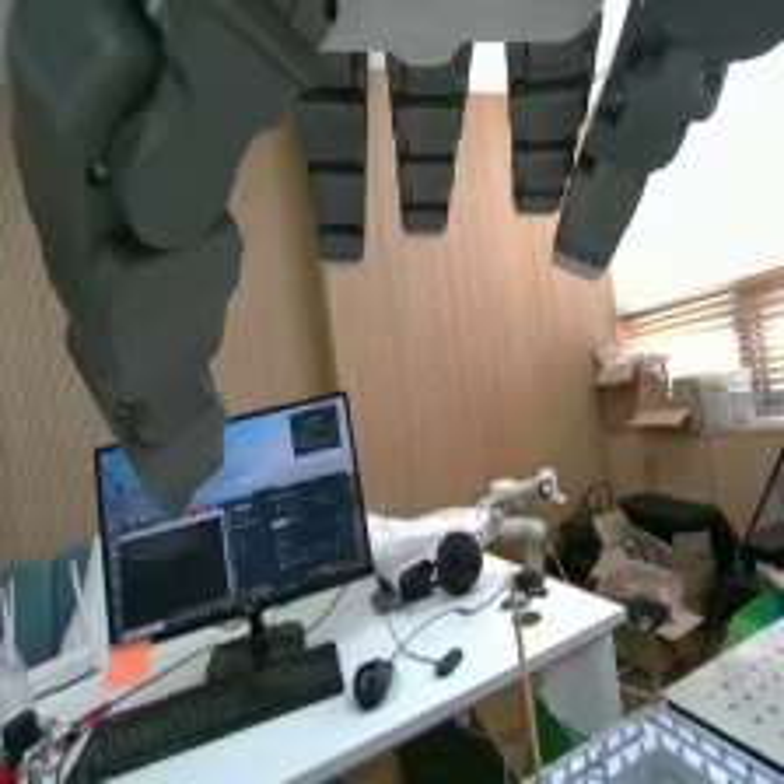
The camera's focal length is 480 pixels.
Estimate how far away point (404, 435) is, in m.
2.798
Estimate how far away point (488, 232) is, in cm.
314.1
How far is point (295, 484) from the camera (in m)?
1.068
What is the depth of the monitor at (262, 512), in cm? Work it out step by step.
True size ≈ 52.6 cm
Endpoints: (107, 549), (359, 490)
Size in the image = √((359 - 107)² + (549 - 490)²) = 259 px
Depth = focal length · true size / size in the image = 480 · 52.6 / 259 = 97.5 cm
